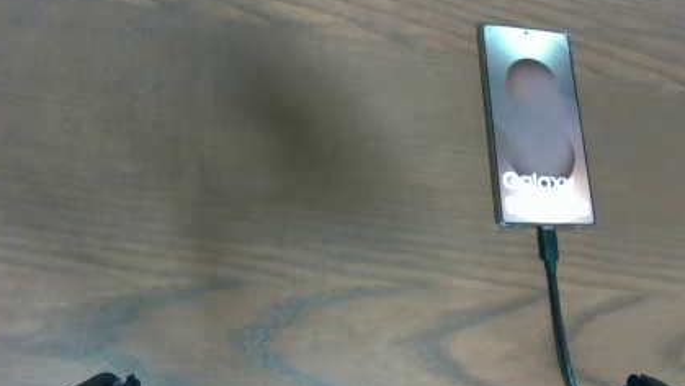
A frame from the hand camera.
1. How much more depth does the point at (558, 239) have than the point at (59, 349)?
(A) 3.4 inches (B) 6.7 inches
A
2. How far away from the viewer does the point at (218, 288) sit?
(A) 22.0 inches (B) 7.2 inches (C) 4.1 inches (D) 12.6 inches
D
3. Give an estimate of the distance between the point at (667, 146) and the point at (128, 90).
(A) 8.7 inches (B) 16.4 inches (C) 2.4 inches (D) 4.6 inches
B
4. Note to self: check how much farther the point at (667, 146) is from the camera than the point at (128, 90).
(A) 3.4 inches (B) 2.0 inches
A
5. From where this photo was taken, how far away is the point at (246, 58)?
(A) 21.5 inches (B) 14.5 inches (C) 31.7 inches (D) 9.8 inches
B
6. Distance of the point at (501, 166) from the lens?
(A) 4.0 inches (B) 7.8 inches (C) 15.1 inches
C
